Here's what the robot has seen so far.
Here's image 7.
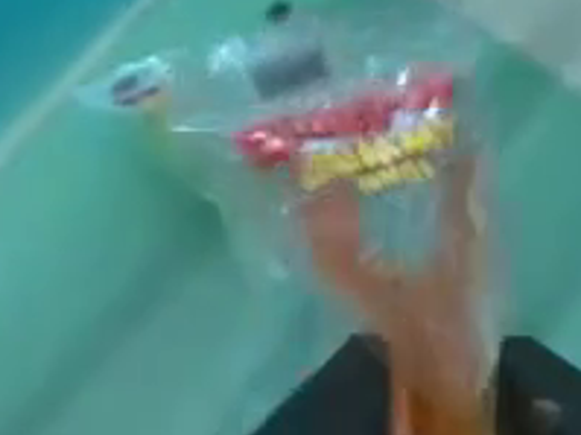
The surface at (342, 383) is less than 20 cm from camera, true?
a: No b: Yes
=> b: Yes
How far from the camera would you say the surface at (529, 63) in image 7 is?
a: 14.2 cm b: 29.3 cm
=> b: 29.3 cm
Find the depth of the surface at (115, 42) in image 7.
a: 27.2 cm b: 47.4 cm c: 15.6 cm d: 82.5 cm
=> a: 27.2 cm
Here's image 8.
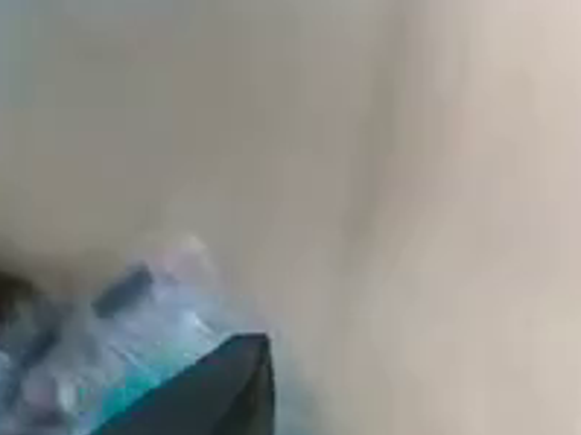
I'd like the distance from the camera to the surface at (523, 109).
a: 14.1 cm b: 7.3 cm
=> a: 14.1 cm
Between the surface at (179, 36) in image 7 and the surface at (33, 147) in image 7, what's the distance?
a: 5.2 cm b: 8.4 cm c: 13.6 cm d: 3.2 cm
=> a: 5.2 cm
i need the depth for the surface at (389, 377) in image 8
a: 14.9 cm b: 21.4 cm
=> a: 14.9 cm
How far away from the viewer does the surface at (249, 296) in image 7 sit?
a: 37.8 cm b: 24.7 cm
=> b: 24.7 cm
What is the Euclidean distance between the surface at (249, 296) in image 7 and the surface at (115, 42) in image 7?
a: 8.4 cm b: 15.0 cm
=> a: 8.4 cm
